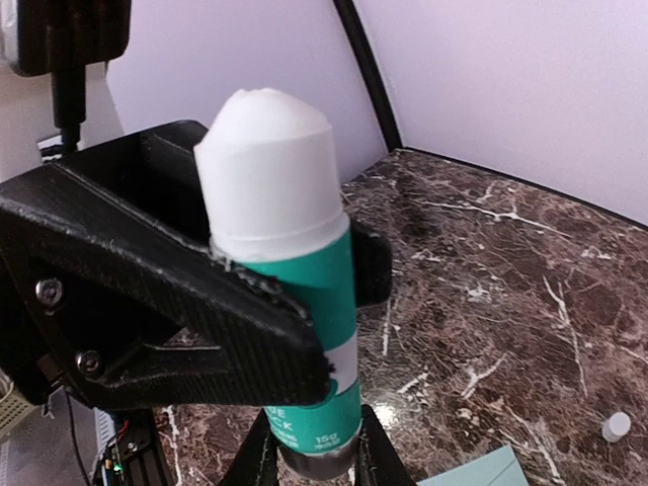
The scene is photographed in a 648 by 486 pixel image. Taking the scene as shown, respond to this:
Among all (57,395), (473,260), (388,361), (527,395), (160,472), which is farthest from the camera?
(57,395)

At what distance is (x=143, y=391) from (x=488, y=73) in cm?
60.9

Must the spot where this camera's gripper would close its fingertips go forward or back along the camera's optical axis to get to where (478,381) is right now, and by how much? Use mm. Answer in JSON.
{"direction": "forward", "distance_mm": 230}

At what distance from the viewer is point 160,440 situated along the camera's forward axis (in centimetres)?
6.8

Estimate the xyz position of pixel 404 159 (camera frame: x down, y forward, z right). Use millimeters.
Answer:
(-183, 723, 196)

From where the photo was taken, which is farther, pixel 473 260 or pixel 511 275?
pixel 473 260

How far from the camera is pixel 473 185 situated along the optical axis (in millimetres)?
568

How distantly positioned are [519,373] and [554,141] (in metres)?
0.37

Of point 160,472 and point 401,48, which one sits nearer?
point 160,472

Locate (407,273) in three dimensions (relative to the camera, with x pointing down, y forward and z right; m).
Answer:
(0.043, 0.481, 0.132)

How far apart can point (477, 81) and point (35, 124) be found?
612 mm

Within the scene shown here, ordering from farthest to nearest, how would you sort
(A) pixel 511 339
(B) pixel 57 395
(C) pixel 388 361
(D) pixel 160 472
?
(B) pixel 57 395 > (C) pixel 388 361 > (A) pixel 511 339 > (D) pixel 160 472

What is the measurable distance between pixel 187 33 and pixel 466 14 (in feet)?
1.53

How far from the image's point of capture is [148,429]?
420mm

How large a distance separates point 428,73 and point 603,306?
50.5cm

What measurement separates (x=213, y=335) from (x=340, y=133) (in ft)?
2.43

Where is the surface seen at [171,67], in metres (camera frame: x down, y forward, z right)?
(-0.305, 0.514, -0.247)

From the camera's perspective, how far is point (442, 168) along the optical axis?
64.2 centimetres

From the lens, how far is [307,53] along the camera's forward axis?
63.1 cm

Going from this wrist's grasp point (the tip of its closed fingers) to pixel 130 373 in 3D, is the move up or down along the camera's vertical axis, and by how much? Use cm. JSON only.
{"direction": "up", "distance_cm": 2.1}

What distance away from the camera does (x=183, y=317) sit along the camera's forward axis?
0.05 metres

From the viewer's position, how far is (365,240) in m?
0.07

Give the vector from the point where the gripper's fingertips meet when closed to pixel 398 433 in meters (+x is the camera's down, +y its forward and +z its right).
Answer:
(0.146, 0.223, 0.087)

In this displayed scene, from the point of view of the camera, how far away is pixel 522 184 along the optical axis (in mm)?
516

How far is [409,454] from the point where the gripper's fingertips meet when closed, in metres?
0.27

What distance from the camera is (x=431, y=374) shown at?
35.4 cm
